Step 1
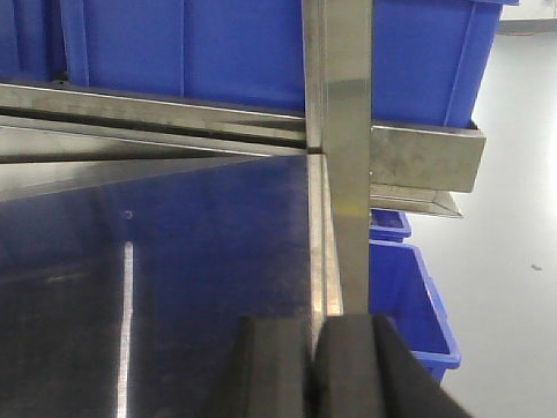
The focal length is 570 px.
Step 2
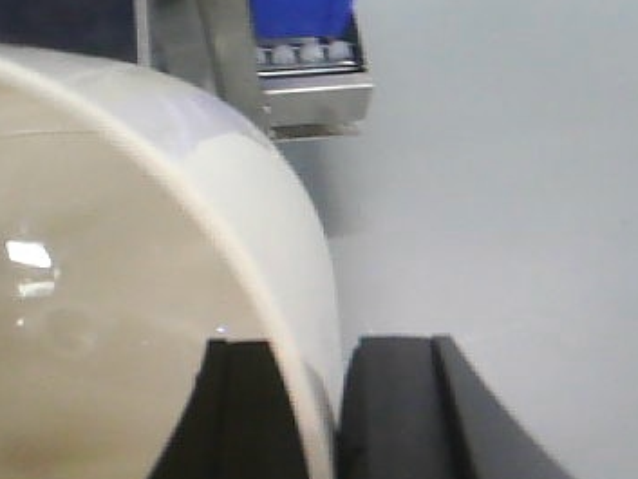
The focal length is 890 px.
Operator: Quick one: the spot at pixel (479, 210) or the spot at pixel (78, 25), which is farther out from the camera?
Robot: the spot at pixel (479, 210)
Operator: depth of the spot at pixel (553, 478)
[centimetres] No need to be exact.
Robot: 9 centimeters
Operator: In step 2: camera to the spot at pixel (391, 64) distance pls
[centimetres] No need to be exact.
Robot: 144 centimeters
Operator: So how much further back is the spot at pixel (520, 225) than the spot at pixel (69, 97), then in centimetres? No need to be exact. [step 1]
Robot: 180 centimeters
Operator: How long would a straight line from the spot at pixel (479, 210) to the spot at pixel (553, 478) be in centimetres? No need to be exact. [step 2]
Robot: 123 centimeters
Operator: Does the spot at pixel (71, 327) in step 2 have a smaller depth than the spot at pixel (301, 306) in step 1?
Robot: yes
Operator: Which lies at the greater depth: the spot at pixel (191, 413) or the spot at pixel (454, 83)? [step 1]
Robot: the spot at pixel (454, 83)
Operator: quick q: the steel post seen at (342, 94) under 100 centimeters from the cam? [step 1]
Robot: yes
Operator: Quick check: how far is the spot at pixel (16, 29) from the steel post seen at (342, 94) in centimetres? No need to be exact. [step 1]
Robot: 36 centimeters
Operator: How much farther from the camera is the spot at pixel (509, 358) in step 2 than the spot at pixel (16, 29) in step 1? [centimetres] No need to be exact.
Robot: 56 centimeters
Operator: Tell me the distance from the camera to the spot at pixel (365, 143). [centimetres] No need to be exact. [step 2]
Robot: 135 centimeters
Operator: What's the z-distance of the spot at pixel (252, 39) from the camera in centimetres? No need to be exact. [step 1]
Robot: 55 centimeters
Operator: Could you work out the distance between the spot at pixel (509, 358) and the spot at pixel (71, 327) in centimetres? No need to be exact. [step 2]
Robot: 105 centimeters
